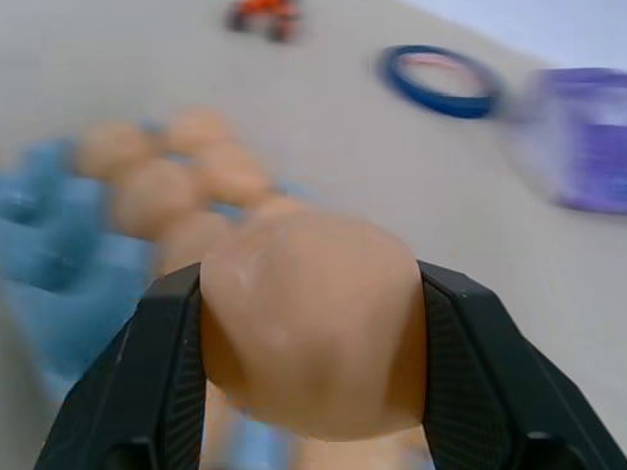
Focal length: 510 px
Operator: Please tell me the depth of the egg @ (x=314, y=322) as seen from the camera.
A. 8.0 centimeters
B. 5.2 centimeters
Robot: A
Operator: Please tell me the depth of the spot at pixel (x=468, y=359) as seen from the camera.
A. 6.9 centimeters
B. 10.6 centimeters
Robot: A
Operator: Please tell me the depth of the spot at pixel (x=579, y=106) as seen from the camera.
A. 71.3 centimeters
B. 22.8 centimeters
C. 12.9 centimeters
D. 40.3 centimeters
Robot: D
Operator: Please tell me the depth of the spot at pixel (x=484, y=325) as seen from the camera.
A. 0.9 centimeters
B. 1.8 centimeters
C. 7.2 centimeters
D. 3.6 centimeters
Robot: C
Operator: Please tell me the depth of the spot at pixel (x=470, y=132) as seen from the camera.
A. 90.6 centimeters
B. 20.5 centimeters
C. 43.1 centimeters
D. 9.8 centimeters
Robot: C
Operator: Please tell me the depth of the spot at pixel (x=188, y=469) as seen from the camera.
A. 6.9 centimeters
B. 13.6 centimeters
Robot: A
